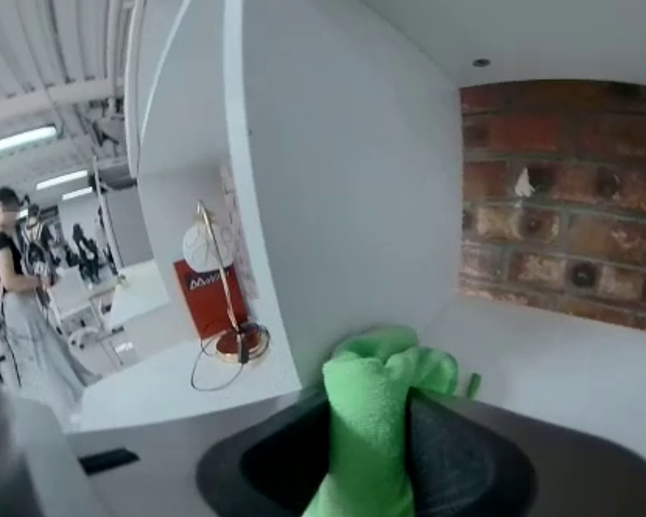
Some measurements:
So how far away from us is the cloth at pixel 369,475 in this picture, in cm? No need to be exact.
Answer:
8
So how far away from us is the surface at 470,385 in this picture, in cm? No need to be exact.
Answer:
12
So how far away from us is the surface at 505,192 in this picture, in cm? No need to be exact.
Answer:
24
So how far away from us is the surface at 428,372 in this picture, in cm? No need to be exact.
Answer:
10
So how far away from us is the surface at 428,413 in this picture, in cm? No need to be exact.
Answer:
7
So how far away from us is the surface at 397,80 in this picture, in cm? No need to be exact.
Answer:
12
